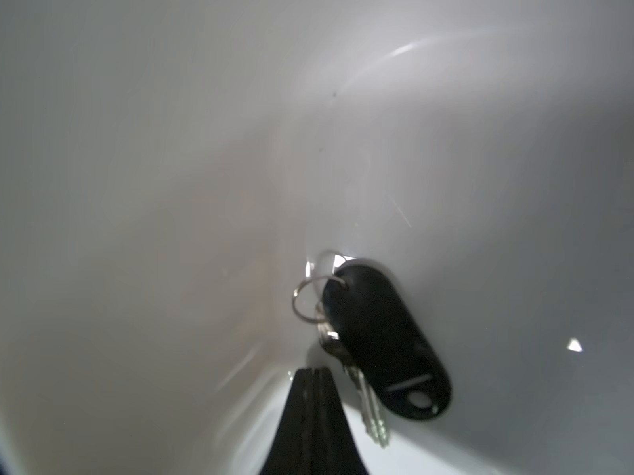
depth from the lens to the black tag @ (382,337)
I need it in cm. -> 7.9 cm.
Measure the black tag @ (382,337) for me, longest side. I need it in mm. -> 50 mm.
